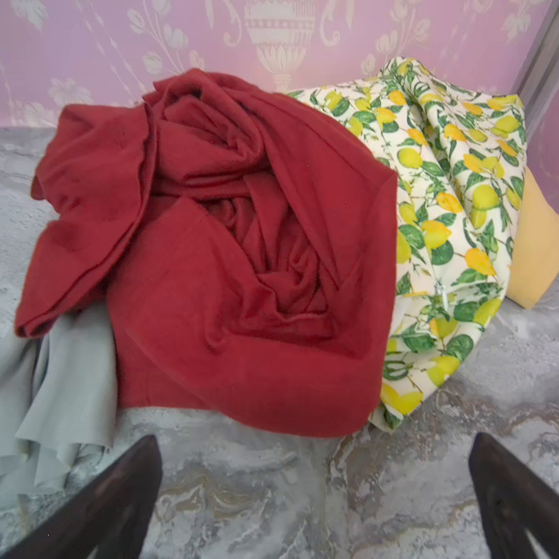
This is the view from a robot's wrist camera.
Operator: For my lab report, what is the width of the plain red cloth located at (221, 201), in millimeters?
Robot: 195 mm
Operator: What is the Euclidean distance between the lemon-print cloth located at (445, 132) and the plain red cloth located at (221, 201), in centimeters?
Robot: 20.6 cm
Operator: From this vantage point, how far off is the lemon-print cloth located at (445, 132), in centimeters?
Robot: 28.1 cm
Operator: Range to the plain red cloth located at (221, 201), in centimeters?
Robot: 21.2 cm
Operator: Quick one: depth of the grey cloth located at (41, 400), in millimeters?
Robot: 177 mm
